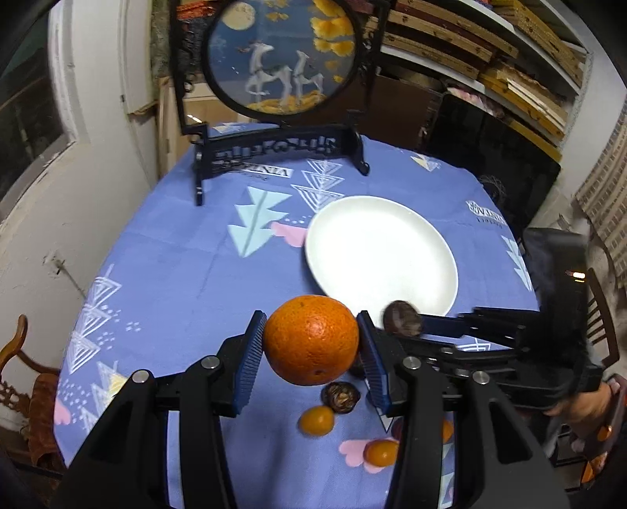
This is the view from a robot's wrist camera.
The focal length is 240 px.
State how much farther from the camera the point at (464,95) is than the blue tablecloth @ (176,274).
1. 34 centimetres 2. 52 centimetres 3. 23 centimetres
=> 2. 52 centimetres
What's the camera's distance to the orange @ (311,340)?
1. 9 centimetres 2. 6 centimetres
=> 1. 9 centimetres
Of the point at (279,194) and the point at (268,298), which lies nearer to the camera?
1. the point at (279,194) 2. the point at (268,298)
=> 2. the point at (268,298)
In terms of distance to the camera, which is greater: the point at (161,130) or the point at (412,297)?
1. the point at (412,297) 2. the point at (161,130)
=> 2. the point at (161,130)
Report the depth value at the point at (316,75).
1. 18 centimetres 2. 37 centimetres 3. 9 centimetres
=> 2. 37 centimetres
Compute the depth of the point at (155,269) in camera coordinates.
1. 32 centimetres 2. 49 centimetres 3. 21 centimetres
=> 1. 32 centimetres
